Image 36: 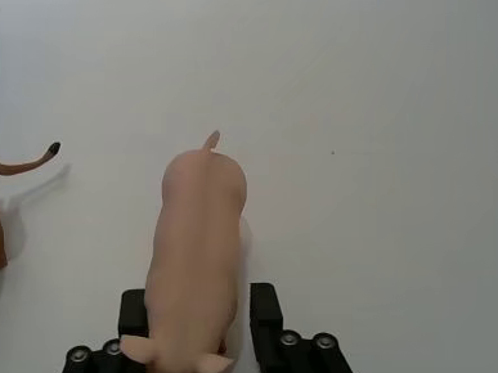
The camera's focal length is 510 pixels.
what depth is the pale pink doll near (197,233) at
6.5 inches.
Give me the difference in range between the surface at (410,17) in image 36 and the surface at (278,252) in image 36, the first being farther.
4.1 inches.
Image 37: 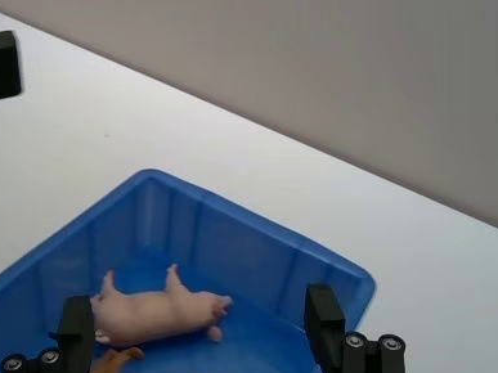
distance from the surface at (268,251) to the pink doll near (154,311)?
3.3 inches.
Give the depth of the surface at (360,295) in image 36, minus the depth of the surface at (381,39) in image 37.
-11.2 inches.
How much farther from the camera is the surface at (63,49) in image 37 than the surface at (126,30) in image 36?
14.8 inches.
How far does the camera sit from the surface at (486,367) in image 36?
7.4 inches.
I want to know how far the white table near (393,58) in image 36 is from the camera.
11.3 inches.
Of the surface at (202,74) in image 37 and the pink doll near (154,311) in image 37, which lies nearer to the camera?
The pink doll near (154,311) in image 37.
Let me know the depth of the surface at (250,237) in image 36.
8.2 inches.
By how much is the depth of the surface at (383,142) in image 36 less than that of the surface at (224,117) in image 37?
13.3 inches.
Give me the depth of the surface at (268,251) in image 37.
13.6 inches.
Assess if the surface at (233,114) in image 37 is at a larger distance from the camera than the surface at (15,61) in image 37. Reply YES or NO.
YES.
